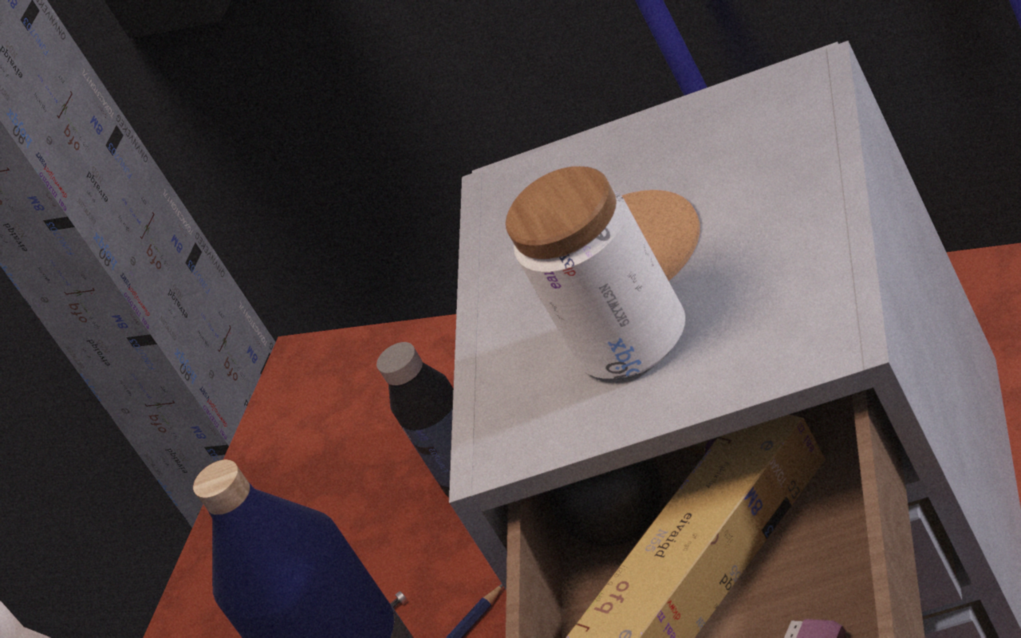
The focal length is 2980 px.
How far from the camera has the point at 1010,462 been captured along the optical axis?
6.404 ft

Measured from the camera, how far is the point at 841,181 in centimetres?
177.3

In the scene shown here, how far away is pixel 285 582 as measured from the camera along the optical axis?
1.802 meters

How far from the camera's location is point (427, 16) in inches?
156.02

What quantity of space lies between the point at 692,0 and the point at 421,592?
1728mm

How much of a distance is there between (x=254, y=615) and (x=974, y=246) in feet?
4.979

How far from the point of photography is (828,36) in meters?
3.542

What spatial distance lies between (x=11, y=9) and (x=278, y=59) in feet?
3.517

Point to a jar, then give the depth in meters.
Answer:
(594,273), 1.670 meters

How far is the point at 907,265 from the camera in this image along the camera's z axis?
180.9 centimetres

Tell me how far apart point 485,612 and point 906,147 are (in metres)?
1.390

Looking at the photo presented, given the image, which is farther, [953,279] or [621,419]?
[953,279]

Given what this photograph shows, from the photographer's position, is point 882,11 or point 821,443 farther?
point 882,11

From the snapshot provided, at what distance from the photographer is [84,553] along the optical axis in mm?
3438

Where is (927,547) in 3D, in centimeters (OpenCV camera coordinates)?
(24.0, 13.2, 171.7)

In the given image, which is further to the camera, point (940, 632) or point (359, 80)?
point (359, 80)

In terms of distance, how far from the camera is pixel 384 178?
3.729 m

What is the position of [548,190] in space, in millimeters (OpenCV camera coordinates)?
(22, -73, 1692)
